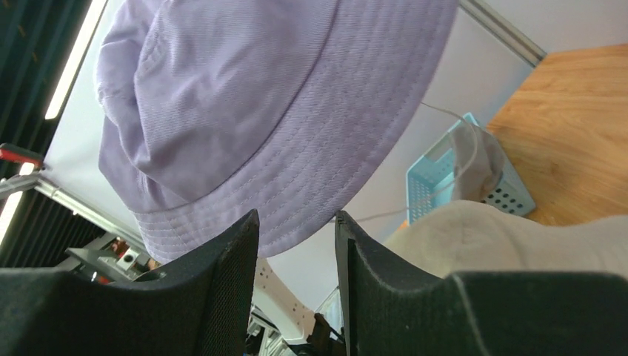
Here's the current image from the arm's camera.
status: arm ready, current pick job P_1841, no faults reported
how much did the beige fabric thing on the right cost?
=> can't tell from the photo
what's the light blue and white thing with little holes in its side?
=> a plastic basket
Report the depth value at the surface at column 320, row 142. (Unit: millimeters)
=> 156 millimeters
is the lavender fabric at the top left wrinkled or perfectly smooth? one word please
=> wrinkled
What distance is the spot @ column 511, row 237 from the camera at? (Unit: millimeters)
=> 198 millimeters
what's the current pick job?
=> the current pick job is P_1841.
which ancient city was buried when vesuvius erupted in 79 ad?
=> pompeii (herculaneum was buried too)
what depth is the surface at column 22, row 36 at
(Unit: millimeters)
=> 1823 millimeters
